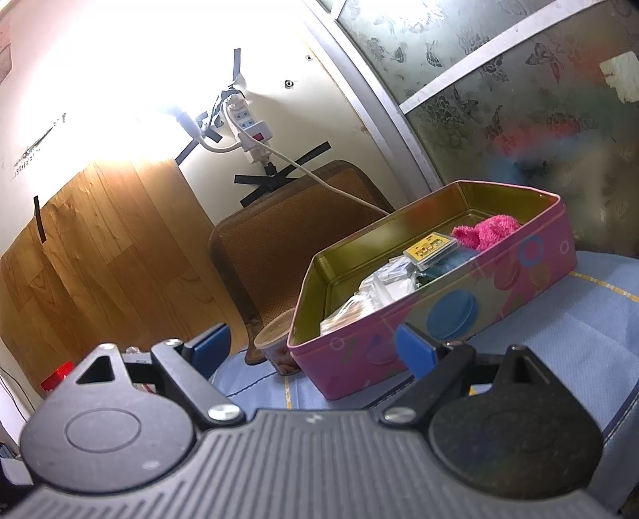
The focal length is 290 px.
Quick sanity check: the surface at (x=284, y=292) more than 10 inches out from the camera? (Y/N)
Y

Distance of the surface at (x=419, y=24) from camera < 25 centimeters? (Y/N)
N

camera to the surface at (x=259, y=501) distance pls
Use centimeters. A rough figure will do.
About 3 centimeters

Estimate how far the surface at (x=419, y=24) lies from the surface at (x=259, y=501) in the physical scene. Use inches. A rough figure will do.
About 22 inches

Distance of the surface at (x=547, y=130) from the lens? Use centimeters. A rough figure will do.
About 28 centimeters

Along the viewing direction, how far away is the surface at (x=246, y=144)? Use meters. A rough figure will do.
About 0.53 meters

